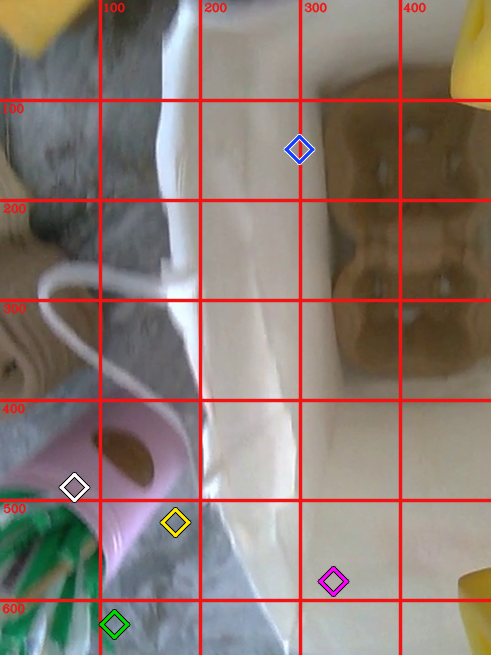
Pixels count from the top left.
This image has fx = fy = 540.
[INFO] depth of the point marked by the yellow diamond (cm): 53.2
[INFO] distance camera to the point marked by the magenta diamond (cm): 21.9
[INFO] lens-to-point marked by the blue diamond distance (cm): 29.6
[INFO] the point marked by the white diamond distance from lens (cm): 36.0
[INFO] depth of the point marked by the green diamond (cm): 60.1
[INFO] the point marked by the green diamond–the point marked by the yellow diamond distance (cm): 17.6
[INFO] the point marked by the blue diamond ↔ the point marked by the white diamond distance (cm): 25.7
